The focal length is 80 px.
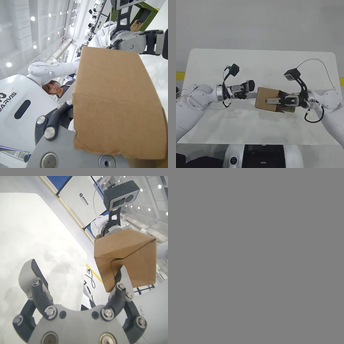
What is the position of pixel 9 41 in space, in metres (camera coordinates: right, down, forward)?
(-3.571, -2.013, 3.124)

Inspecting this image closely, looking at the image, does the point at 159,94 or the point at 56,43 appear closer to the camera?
the point at 159,94

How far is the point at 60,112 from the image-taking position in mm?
73

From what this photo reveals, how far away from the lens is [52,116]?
2.70 inches

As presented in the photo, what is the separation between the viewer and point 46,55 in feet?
18.009

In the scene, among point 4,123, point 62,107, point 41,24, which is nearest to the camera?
point 62,107

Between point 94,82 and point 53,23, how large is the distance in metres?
6.873

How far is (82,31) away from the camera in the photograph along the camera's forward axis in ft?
20.081

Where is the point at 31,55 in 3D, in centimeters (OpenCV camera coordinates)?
(-328.7, -178.4, 445.1)

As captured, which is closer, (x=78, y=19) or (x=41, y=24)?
(x=41, y=24)

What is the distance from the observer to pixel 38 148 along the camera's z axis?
5.2 centimetres

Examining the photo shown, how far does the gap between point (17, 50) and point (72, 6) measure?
556.1cm

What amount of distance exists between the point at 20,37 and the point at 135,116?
17.273 feet

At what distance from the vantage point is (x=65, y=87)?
965mm

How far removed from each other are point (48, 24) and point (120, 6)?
251.22 inches

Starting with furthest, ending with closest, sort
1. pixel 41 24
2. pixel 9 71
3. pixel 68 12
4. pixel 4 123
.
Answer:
pixel 68 12
pixel 41 24
pixel 9 71
pixel 4 123

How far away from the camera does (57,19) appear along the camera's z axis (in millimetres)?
5062

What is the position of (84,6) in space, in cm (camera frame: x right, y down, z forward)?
(-0.1, -601.1, 519.8)

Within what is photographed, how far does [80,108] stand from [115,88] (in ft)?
0.116

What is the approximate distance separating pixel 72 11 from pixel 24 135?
8258 mm

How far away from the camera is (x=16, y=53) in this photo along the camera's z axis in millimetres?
3520

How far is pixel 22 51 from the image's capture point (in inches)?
147.11

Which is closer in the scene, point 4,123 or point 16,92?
point 4,123
